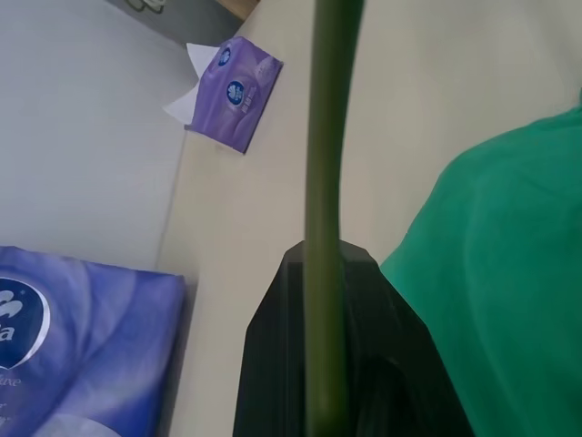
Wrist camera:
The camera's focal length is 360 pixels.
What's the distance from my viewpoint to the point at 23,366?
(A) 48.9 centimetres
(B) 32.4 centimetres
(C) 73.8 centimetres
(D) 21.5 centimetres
(B)
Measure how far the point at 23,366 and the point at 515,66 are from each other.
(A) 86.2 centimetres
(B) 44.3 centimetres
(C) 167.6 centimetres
(B)
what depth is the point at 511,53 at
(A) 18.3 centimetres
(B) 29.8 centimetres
(A)
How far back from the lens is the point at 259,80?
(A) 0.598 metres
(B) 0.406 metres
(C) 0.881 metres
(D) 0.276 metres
(B)
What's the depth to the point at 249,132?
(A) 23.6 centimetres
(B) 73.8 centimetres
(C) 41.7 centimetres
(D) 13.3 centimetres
(C)
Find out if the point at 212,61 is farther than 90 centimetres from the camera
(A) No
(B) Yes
(A)
